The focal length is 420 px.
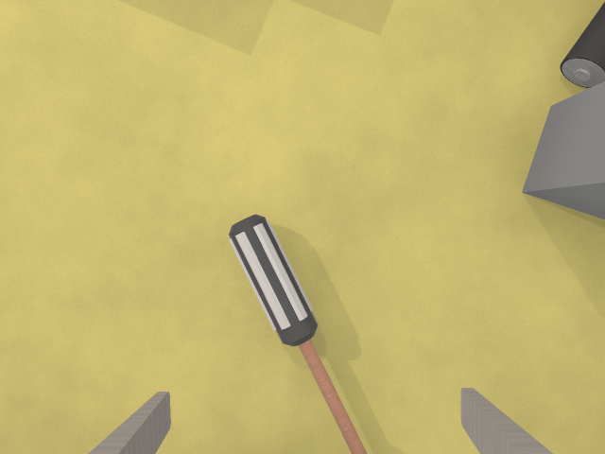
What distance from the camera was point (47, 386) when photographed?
202 mm

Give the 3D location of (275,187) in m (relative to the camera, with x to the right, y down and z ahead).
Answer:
(-0.013, -0.019, 0.200)

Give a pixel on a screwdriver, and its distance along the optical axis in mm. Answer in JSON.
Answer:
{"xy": [286, 306], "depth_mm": 182}

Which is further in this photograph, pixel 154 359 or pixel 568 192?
pixel 154 359

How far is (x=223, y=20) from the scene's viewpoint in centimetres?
19.9

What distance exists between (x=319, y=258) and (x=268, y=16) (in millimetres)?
117

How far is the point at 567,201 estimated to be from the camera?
18.9 centimetres

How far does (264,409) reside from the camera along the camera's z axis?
0.663ft

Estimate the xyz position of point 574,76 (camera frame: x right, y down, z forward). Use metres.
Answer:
(0.125, -0.069, 0.194)

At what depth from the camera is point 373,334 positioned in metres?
0.202

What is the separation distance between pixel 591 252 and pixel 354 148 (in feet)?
0.406

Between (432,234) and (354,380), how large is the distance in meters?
0.080

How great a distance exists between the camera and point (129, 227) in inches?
7.89

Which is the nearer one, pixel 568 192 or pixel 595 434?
pixel 568 192

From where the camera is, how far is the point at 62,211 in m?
0.200

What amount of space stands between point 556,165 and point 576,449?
0.138 meters

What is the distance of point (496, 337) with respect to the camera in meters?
0.202
